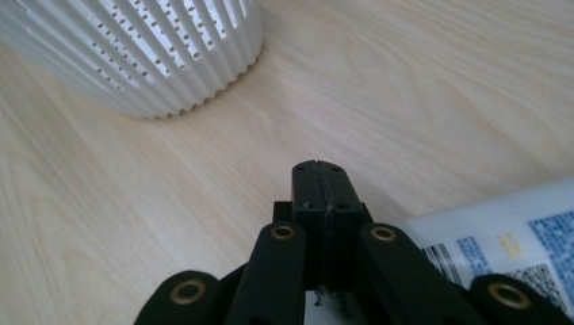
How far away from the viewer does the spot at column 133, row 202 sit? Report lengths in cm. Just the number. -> 15
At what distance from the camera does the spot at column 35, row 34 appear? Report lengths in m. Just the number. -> 0.11
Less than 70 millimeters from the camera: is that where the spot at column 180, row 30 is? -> No.
